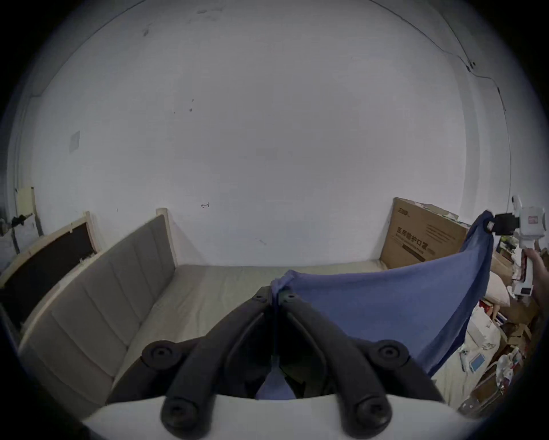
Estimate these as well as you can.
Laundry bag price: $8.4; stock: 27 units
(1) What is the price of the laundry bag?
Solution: $8.4
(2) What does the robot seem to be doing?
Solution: Stretching out or folding a cloth.
(3) Are the camera and the beige mattress at (207,285) less than 2000 millimeters apart?
Solution: yes
(4) Which of pixel (408,164) and pixel (206,305) is at the front, depth-wise?
Solution: pixel (206,305)
(5) Say which is nearer to the lens: pixel (390,143) or pixel (191,125).
Solution: pixel (191,125)
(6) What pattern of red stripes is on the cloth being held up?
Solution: No red stripes; it's plain blue.
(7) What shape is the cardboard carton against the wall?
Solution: It is a rectangular box.
